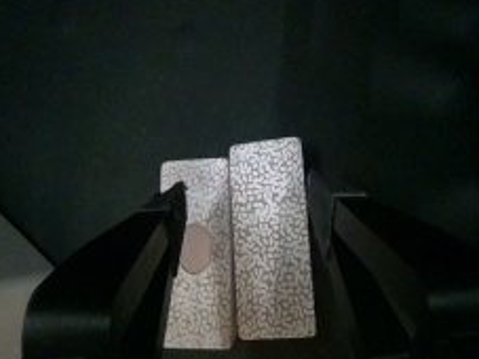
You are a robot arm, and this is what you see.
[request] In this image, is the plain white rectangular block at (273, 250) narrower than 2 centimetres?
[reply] no
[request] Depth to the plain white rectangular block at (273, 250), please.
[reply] 15.8 centimetres
